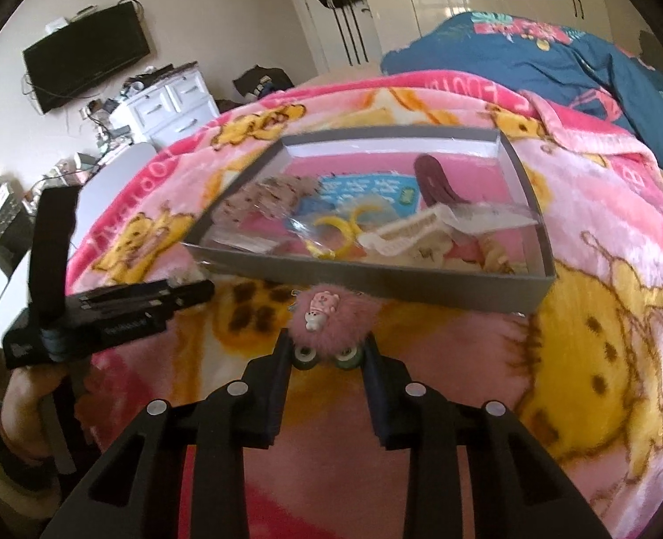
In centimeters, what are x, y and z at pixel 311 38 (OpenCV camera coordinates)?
(-22.3, -279.6, 238.8)

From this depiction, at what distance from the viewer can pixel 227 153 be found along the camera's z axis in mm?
476

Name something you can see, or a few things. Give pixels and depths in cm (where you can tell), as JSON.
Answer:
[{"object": "fluffy pink hair clip", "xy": [333, 320], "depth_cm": 10.6}, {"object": "grey shallow box", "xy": [373, 280], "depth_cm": 17.3}, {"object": "maroon clip", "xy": [434, 185], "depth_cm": 24.1}, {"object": "white dresser", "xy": [169, 104], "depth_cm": 107.1}, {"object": "wall TV", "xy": [85, 55]}]

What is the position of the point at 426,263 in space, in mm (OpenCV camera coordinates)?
(65, -4, 177)

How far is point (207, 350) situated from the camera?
184 millimetres

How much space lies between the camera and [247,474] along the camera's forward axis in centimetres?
11.7

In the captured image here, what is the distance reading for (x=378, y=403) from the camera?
0.076 metres

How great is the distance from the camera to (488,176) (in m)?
0.247

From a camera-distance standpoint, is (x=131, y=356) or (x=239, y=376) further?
(x=131, y=356)

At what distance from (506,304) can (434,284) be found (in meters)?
0.052

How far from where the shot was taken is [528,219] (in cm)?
14.8

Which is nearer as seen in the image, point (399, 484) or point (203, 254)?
point (399, 484)

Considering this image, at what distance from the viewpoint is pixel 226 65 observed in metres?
1.633

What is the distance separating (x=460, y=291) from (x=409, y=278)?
3.3cm

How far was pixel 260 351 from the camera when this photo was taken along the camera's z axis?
0.173 metres

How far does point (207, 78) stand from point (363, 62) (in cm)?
192.1

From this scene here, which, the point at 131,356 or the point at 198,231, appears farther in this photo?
the point at 198,231

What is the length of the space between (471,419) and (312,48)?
12.118 feet
